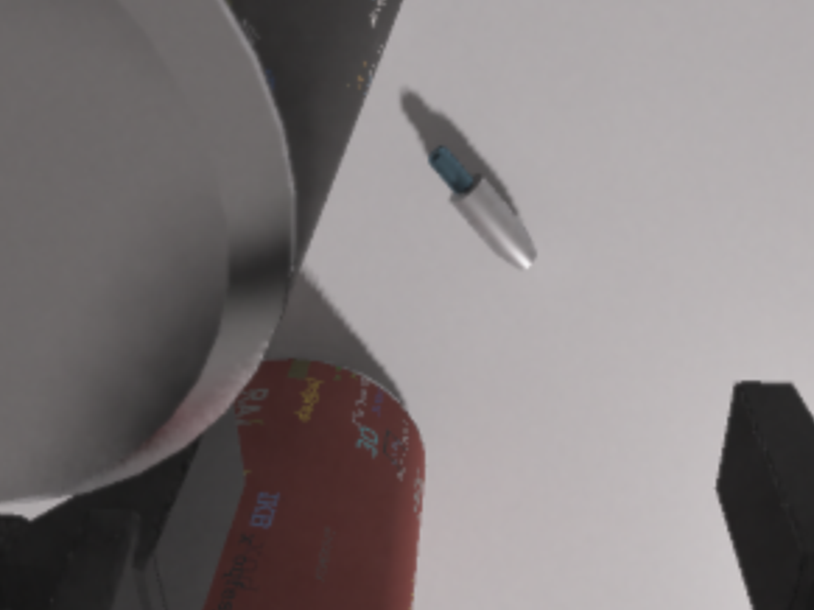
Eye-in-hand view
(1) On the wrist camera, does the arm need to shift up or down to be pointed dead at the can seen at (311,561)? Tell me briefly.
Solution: Should be down.
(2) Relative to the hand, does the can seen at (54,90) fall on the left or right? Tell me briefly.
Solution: Looks like left.
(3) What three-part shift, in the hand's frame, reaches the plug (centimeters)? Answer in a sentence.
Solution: Travel 0.0 centimetres to the right, 1.0 centimetres up and 5.9 centimetres forward.
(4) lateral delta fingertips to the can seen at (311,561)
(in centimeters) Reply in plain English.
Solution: Roughly 3.3 centimetres to the left for the can seen at (311,561).
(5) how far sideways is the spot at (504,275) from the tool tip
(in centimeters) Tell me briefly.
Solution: About 0.5 centimetres to the right, I think.
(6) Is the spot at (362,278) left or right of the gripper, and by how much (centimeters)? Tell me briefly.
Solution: Estimate: 3.0 centimetres to the left.
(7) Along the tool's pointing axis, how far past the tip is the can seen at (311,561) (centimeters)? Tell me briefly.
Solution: Approximately 0.6 centimetres.
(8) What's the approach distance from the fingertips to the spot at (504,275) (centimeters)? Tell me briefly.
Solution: About 6.8 centimetres along the axis.
